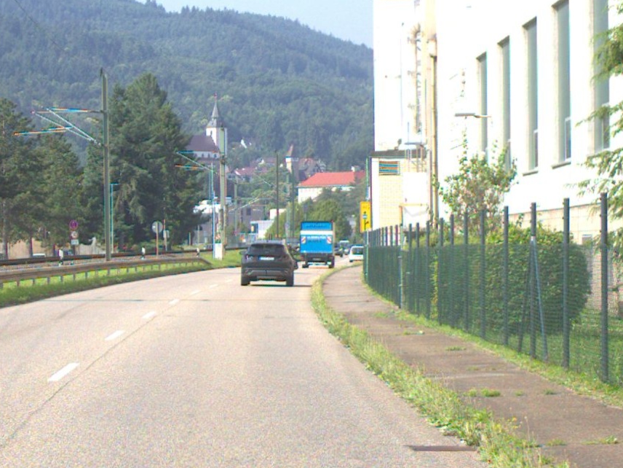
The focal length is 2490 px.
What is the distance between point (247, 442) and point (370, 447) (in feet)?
3.37

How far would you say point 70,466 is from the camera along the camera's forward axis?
1697cm

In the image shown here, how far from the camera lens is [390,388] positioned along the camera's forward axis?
87.1 feet

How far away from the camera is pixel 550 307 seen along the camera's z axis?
2938 cm

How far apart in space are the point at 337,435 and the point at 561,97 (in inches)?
1755

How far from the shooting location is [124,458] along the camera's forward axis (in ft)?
58.1

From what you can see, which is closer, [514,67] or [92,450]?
[92,450]

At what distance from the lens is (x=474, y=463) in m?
17.6

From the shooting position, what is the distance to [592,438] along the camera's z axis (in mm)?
18488

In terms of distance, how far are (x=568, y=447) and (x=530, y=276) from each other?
1376cm

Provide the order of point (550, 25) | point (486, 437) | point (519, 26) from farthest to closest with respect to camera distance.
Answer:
point (519, 26) → point (550, 25) → point (486, 437)

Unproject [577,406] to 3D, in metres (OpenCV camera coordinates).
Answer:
(2.35, 1.51, 22.13)

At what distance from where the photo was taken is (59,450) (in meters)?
18.5

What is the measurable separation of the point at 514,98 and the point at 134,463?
57.2 m

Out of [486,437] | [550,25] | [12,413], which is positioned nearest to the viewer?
[486,437]

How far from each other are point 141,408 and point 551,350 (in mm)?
7359

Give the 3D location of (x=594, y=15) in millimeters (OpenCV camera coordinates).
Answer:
(6583, -5053, 58631)

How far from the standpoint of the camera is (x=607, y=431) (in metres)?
19.2

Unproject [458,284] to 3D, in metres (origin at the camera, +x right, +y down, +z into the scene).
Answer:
(2.53, 0.87, 43.17)

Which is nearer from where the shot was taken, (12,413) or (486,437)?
(486,437)

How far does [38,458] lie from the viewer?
17.6 m

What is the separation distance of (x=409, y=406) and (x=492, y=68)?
187 feet
